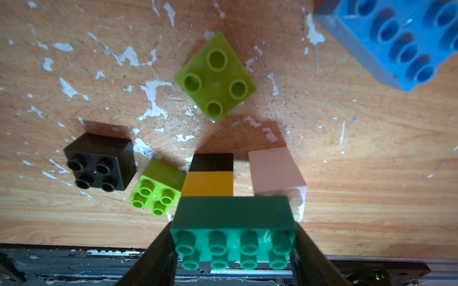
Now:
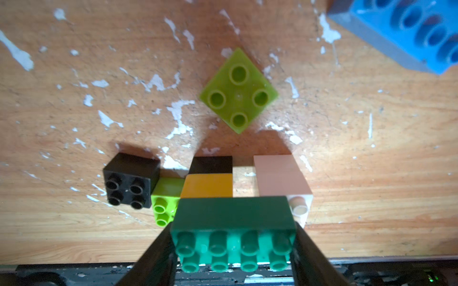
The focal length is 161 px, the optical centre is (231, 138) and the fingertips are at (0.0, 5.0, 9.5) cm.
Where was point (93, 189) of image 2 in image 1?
[50, 165]
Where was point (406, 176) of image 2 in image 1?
[368, 184]
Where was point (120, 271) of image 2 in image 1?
[79, 255]
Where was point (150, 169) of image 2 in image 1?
[119, 150]
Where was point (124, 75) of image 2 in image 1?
[93, 41]
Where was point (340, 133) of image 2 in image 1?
[314, 136]
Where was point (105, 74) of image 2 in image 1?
[70, 37]
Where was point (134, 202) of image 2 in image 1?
[104, 184]
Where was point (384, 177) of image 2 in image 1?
[349, 183]
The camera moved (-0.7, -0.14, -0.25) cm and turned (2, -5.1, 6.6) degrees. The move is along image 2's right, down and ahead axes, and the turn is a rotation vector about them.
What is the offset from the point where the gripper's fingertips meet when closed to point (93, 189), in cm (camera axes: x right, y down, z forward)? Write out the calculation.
In image 1: (50, 165)
Lens distortion: small
Without the rotation = (50, 165) rotated by (-2, 5.1, -6.6) degrees = (82, 186)
Disparity in x = 82 - 93 = -11 px
Pixels from centre = 82 - 231 = -149 px
Depth = (focal length * move right - pixels from centre * move ahead) / disparity = (161 * (-0.7) - (-149) * (-0.25)) / (-11) = (-112.7 - 37.25) / (-11) = -149.95 / (-11) = 13.6 cm
Right of the camera ~ -11.8 cm
Down from the camera ~ 4.0 cm
From the fingertips = (right, down, depth) - fingertips = (-11.8, 4.0, 13.6) - (0.0, 5.0, 9.5) = (-11.8, -1.0, 4.1) cm
If I closed now, would that point be between the fingertips? no
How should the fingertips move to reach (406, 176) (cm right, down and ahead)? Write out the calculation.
In image 1: (368, 184)
Lens distortion: small
Without the rotation = (368, 184) rotated by (-2, 5.1, -6.6) degrees = (402, 176)
Disparity in x = 402 - 406 = -4 px, too small to triangulate
Depth by eye ~ 14.1 cm
Right of the camera ~ 15.4 cm
Down from the camera ~ 3.1 cm
From the fingertips = (right, down, depth) - fingertips = (15.4, 3.1, 14.1) - (0.0, 5.0, 9.5) = (15.4, -1.9, 4.6) cm
If I closed now, would that point be between the fingertips? no
